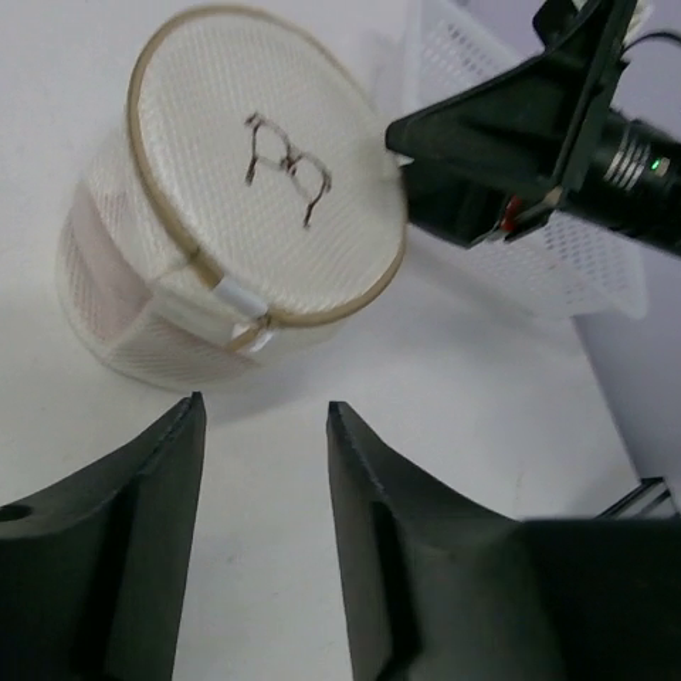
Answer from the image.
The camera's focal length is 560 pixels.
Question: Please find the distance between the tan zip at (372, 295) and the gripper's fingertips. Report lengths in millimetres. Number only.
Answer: 155

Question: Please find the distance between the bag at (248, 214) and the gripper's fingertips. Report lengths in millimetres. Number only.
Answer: 125

